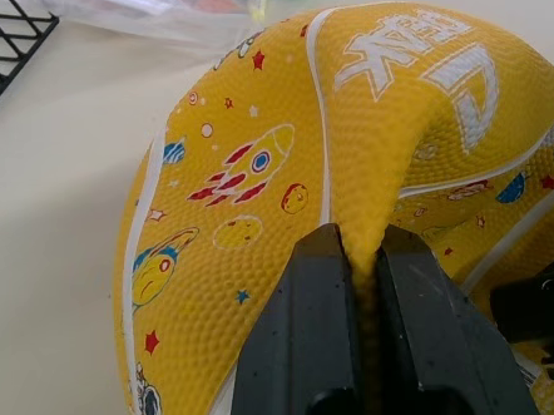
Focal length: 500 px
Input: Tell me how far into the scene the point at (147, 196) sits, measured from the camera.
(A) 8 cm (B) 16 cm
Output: (B) 16 cm
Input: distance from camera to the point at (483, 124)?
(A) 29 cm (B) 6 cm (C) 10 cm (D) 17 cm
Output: (C) 10 cm
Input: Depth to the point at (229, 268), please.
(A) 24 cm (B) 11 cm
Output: (B) 11 cm
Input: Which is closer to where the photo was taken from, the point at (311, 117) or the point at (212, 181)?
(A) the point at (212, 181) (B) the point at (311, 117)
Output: (B) the point at (311, 117)
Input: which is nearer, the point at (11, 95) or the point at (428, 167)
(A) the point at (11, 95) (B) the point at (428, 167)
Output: (B) the point at (428, 167)
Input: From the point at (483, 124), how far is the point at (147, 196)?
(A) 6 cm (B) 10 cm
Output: (B) 10 cm
